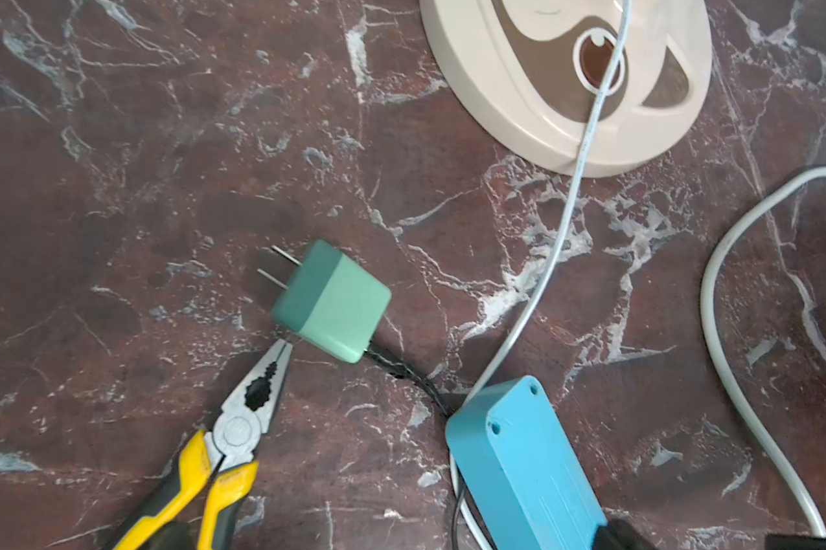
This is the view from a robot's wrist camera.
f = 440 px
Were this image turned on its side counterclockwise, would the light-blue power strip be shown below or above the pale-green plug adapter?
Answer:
Above.
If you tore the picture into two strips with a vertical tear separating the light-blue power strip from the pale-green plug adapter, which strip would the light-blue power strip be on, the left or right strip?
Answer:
Right.
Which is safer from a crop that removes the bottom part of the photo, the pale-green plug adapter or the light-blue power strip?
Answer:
The pale-green plug adapter.
